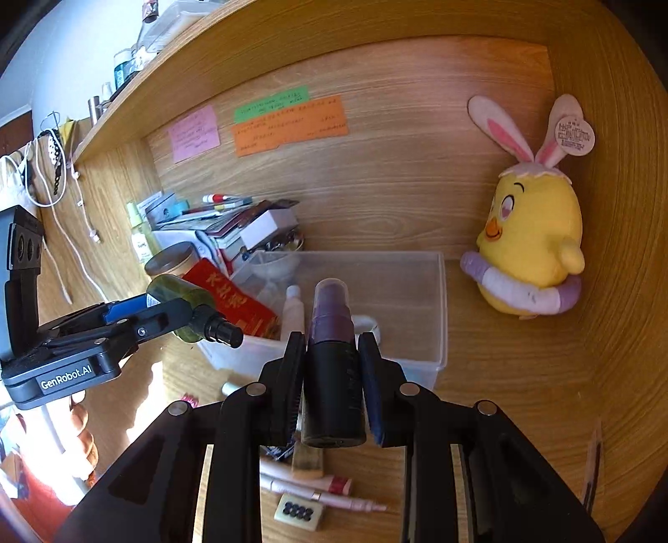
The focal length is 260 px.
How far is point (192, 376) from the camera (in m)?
0.28
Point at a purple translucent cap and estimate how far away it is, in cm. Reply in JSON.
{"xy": [330, 323], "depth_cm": 11.5}
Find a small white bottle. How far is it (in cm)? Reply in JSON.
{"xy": [293, 310], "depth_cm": 33.0}
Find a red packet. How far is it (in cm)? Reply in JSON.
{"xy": [242, 310], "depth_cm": 29.6}
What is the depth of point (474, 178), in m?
0.30
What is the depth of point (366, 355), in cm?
9.6
